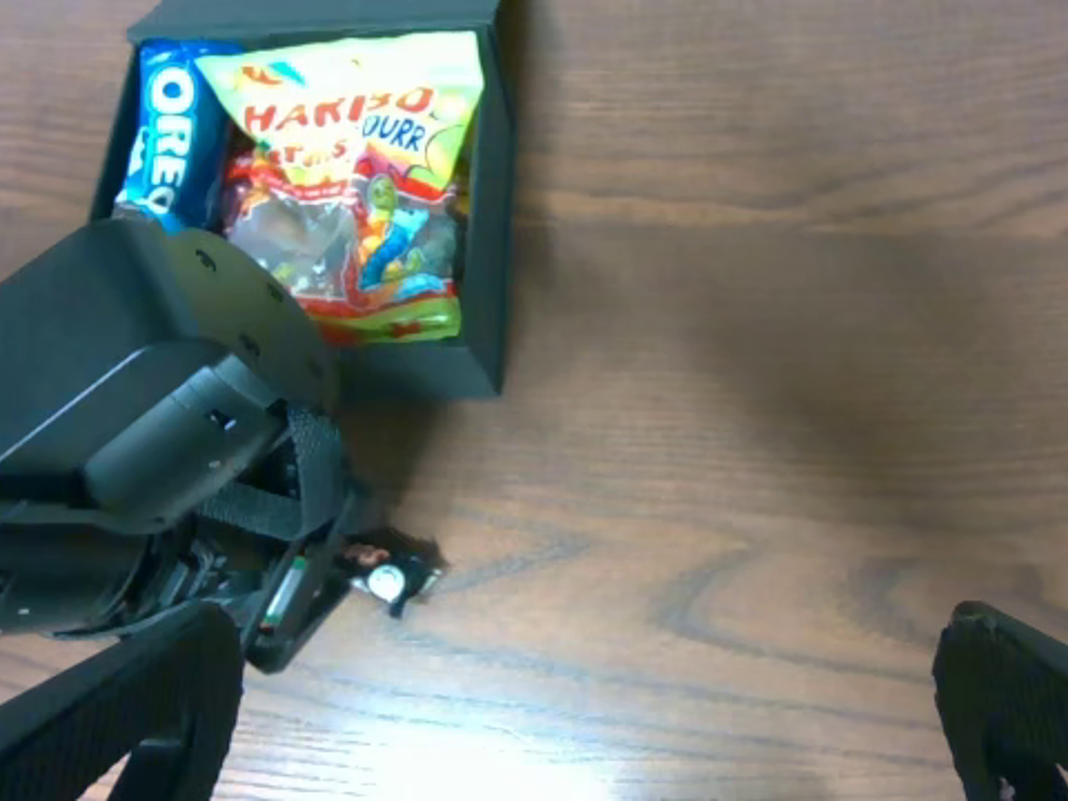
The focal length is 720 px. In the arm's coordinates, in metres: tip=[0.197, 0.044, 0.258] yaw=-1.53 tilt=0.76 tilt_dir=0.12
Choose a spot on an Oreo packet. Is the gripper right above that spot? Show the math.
Oreo packet: pixel (181, 136)
Going straight down, the gripper lands at: (625, 651)
Error right in the image ~ -0.215 m
Error up in the image ~ 0.240 m
Image right, in the arm's axes = (cos(yaw), sin(yaw)) = (cos(-1.53), sin(-1.53)) = (0.041, -0.999)
Image up, in the arm's axes = (-sin(yaw), cos(yaw)) = (0.999, 0.041)
Move = error right * image right + error up * image up = -0.215 * (0.041, -0.999) + 0.240 * (0.999, 0.041) = (0.231, 0.225) m
Goal = tip + move = (0.197, 0.044) + (0.231, 0.225) = (0.428, 0.269) m
Distance to move = sqrt(0.231**2 + 0.225**2) = 0.322 m
Lined up (within 0.02 m)? 0.322 >= 0.02, so no
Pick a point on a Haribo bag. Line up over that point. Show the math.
Haribo bag: pixel (354, 107)
Going straight down, the gripper lands at: (625, 651)
Error right in the image ~ -0.128 m
Error up in the image ~ 0.251 m
Image right, in the arm's axes = (cos(yaw), sin(yaw)) = (cos(-1.53), sin(-1.53)) = (0.041, -0.999)
Image up, in the arm's axes = (-sin(yaw), cos(yaw)) = (0.999, 0.041)
Move = error right * image right + error up * image up = -0.128 * (0.041, -0.999) + 0.251 * (0.999, 0.041) = (0.246, 0.138) m
Goal = tip + move = (0.197, 0.044) + (0.246, 0.138) = (0.443, 0.182) m
Distance to move = sqrt(0.246**2 + 0.138**2) = 0.282 m
Lined up already (within 0.02 m)? 0.282 >= 0.02, so no
